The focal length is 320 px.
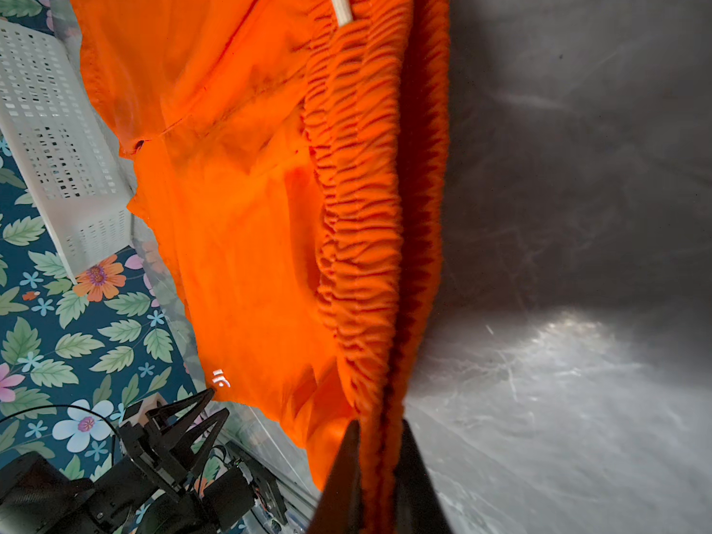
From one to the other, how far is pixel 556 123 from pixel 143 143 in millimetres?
372

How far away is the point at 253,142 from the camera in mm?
162

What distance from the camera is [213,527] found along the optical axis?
45.5 centimetres

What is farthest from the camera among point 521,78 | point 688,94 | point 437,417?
point 437,417

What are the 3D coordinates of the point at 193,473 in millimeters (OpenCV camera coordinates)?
(-207, 246, 437)

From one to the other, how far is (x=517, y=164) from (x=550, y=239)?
2.3 cm

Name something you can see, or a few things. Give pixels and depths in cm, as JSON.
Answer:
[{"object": "gathered waistband", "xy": [364, 251], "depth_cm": 9.8}]

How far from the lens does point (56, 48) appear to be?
50.5cm

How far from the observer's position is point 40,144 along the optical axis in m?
0.448

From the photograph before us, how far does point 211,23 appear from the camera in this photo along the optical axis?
0.159m

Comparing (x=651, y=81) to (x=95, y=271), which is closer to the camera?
(x=651, y=81)

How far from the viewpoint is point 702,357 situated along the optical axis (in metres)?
0.077

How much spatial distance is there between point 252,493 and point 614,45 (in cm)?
59.7

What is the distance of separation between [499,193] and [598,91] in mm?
35

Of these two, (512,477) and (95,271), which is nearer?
(512,477)

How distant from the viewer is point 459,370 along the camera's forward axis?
0.455 ft

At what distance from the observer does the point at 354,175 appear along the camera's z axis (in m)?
0.100

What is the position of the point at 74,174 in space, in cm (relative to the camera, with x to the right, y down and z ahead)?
(-39.1, -12.2, 46.7)
